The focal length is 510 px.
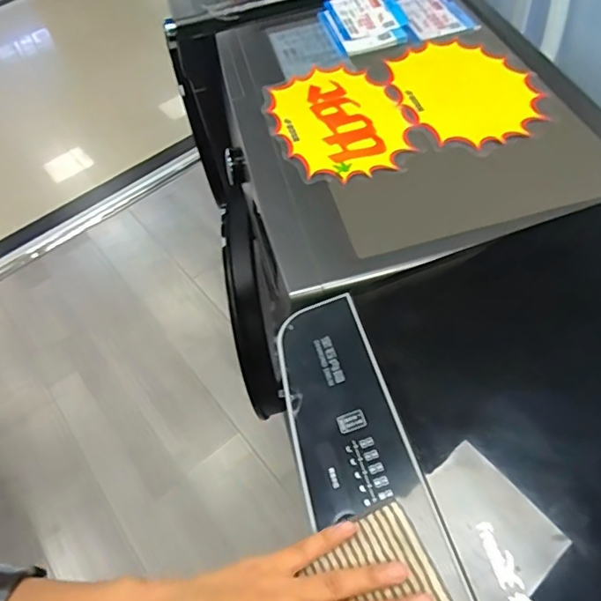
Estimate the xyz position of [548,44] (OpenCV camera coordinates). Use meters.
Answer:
(0.535, -0.552, 1.108)

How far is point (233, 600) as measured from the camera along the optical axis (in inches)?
12.07

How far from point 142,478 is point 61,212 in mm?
1309

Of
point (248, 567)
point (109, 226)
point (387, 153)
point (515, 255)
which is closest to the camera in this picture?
point (248, 567)

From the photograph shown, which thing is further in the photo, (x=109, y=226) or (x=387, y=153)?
(x=109, y=226)

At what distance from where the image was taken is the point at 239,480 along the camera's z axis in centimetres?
144.8

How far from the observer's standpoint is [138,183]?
7.424 feet

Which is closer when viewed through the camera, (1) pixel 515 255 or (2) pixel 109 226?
(1) pixel 515 255

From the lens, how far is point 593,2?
3.385ft

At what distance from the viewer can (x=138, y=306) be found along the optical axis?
1849 mm

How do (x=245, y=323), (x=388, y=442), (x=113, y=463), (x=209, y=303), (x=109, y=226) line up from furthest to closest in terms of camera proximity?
(x=109, y=226)
(x=209, y=303)
(x=113, y=463)
(x=245, y=323)
(x=388, y=442)

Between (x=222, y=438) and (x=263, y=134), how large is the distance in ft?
3.423

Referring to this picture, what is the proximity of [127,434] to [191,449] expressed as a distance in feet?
0.685

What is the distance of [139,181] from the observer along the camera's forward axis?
7.416 feet

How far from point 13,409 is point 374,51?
154.5 centimetres

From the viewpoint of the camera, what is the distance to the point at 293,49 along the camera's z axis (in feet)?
2.696

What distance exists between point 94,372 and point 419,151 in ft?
4.625

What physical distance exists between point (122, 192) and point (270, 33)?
1.549m

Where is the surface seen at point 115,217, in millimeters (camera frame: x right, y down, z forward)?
(-789, -356, 2193)

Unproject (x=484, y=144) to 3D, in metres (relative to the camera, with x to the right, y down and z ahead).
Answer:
(0.221, -0.187, 0.617)

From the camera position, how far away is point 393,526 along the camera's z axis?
0.338 m

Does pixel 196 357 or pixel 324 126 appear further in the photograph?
pixel 196 357

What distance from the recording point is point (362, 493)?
0.363 meters
